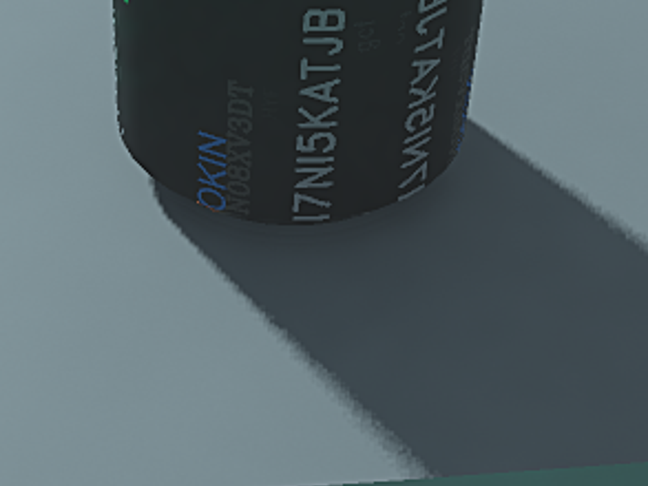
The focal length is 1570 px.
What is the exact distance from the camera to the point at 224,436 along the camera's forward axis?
246mm

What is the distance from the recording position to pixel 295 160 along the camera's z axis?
0.271 meters

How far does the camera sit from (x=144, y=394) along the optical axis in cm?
25.2

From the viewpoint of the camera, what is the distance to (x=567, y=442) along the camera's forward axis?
249 millimetres
